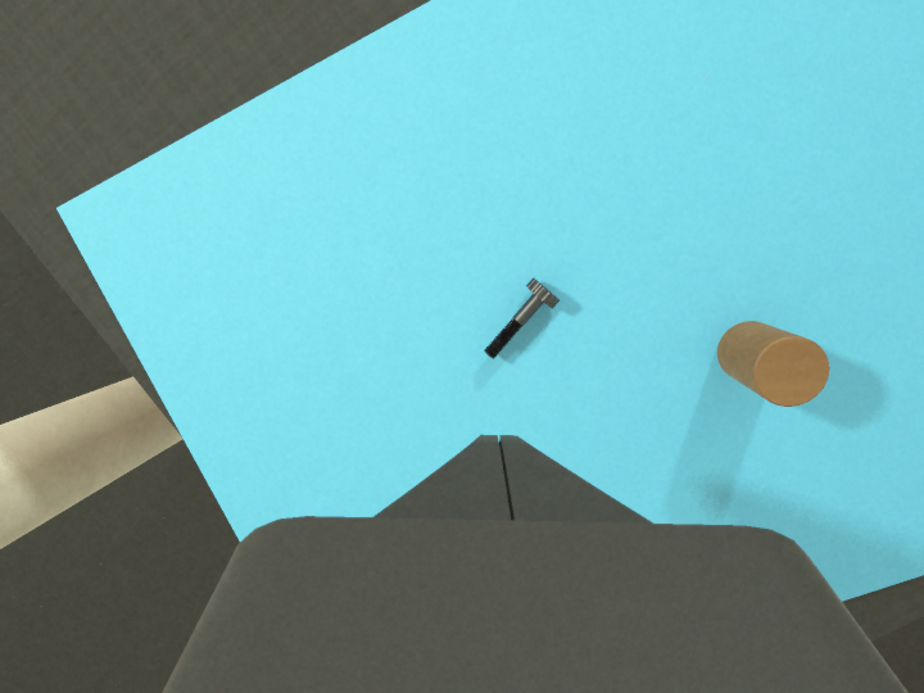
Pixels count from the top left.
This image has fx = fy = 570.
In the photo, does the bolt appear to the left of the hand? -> Nope
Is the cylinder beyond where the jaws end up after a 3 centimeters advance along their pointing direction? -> Yep
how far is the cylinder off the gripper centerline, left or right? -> Right 9.8 centimeters
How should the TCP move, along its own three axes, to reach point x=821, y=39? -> Right 12.2 centimeters, up 10.8 centimeters and forward 10.4 centimeters
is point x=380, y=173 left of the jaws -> Yep
